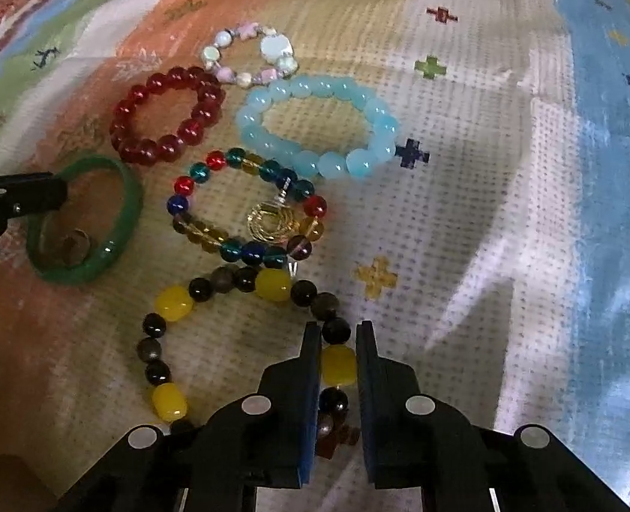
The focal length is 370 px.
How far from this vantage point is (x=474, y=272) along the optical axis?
0.127m

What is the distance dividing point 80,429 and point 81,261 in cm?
7.7

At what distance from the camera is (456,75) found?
0.532ft

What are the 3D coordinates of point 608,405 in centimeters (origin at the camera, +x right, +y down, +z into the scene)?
(11.2, 6.0, 10.1)

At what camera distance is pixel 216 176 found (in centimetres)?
15.9

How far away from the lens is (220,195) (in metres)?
0.155

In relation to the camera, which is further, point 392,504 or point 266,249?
point 266,249

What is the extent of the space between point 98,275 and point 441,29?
22.4 centimetres

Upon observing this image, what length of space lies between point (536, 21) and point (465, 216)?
0.168 meters

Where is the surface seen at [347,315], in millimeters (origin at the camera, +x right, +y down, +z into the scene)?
(11, 21, 130)

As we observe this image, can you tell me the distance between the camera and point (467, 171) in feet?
0.468

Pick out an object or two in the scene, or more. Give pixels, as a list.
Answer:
- yellow-and-dark bead bracelet (178, 303)

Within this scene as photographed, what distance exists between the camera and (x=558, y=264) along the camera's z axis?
124 millimetres

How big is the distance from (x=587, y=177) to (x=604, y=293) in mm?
56

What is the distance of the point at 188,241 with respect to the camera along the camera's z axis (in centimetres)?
14.9

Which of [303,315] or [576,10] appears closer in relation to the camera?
[303,315]

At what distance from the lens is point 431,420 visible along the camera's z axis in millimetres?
67
